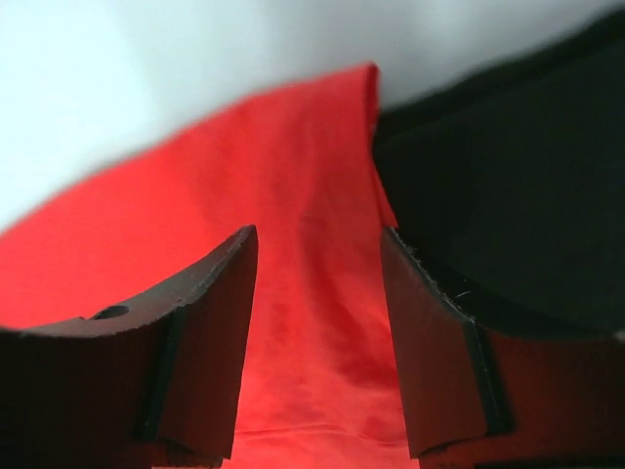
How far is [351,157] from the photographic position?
0.532 ft

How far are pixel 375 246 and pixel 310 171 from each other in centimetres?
4.4

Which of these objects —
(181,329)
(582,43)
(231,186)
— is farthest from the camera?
(231,186)

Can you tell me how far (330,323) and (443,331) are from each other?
107mm

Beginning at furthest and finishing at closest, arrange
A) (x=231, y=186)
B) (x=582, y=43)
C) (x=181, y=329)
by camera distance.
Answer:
1. (x=231, y=186)
2. (x=582, y=43)
3. (x=181, y=329)

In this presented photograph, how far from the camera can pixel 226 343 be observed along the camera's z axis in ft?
0.361

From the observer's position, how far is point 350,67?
16.4 centimetres

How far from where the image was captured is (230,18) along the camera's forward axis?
0.576ft

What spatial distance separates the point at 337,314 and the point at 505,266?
77 millimetres

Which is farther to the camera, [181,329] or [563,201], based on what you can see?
[563,201]

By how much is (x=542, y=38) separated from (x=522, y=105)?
1.03 inches

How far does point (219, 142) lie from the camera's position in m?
0.180

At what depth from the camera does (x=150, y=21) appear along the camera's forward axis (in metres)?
0.188

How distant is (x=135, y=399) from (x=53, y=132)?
21.6 centimetres

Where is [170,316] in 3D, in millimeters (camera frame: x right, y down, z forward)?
(-29, 15, 74)

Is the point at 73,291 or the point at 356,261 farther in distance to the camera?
the point at 73,291

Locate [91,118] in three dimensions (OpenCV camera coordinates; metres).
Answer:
(-0.125, -0.065, 0.209)

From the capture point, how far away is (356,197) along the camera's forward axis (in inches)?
6.58

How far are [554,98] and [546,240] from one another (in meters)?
0.054

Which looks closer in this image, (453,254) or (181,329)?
(181,329)

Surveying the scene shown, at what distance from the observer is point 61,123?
0.216 meters

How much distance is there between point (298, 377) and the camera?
200mm

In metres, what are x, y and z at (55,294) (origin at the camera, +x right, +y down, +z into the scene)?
(-0.166, 0.037, 0.240)
